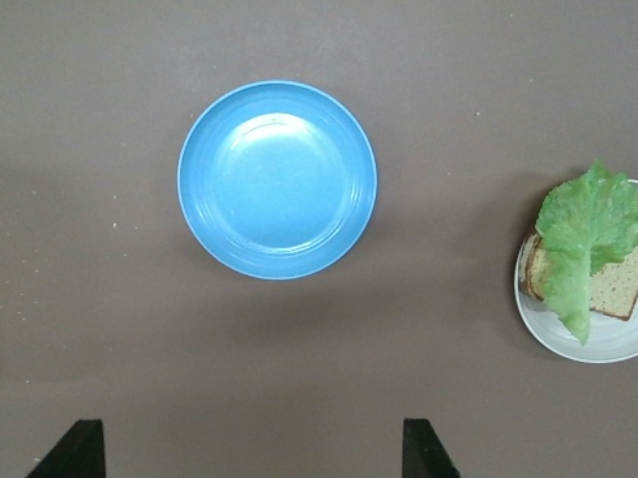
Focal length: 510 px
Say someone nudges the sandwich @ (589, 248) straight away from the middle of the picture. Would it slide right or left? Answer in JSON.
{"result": "right"}
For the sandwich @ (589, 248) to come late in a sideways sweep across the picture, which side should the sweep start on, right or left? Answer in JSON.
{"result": "left"}
